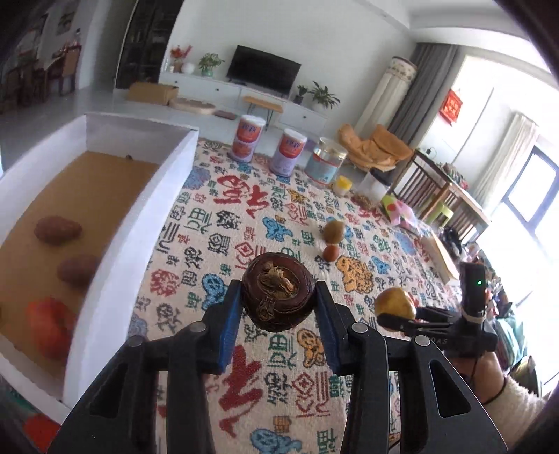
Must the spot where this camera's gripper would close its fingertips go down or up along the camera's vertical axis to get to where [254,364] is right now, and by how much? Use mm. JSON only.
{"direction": "down", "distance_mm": 124}

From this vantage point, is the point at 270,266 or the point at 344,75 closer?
the point at 270,266

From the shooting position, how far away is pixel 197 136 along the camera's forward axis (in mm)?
383

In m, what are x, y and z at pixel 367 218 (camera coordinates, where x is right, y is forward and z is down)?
(0.264, 0.590, -0.038)

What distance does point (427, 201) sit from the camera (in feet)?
6.238

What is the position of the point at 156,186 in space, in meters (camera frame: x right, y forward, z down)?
(-0.144, 0.227, -0.054)

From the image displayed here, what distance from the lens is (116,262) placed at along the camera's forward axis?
0.148 meters

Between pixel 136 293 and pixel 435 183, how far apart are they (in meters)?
2.428

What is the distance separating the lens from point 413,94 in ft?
6.286

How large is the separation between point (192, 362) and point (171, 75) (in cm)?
313.3

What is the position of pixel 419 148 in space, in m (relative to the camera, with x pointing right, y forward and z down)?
(1.702, 2.025, -0.991)

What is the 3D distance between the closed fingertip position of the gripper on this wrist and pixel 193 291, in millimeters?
175

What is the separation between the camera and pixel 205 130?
186.7cm

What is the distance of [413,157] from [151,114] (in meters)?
2.971

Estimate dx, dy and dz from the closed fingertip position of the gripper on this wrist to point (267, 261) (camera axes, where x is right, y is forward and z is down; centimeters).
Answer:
(-0.5, -0.8, -1.8)

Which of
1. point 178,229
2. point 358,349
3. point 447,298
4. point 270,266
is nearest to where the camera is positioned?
point 358,349

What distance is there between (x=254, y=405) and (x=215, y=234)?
260mm

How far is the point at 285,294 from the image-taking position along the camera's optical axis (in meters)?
0.109

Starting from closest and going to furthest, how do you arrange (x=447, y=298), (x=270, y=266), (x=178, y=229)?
(x=270, y=266), (x=178, y=229), (x=447, y=298)

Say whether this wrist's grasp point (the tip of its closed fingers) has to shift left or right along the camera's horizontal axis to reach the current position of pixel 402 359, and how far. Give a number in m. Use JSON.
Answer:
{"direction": "right", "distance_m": 0.048}

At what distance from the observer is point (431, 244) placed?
61.0cm

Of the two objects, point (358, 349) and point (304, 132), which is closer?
point (358, 349)

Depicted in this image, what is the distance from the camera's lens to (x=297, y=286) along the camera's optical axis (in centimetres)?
11.3

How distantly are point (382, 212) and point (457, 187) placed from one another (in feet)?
5.510

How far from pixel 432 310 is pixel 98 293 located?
433 mm

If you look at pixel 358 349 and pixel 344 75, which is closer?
pixel 358 349

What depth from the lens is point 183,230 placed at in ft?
1.059
